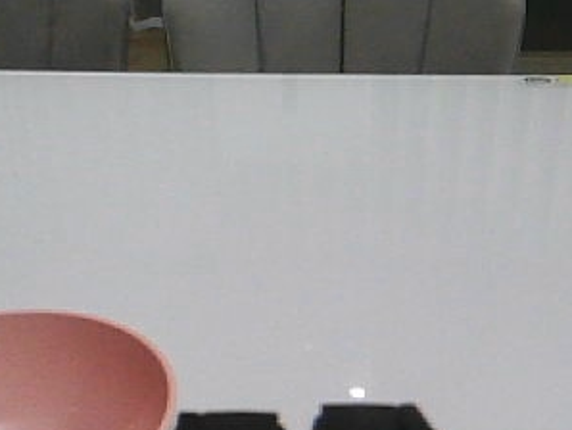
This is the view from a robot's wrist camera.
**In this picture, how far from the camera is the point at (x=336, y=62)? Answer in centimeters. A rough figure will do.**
135 centimeters

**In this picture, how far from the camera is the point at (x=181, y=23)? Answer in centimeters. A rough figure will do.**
124 centimeters

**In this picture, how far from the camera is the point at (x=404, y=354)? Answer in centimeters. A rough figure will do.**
47 centimeters

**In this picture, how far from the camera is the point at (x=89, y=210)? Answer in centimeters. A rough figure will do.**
63 centimeters

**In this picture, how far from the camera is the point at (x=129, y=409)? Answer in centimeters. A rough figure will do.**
39 centimeters

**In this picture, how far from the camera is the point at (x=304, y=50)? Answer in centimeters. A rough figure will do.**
134 centimeters

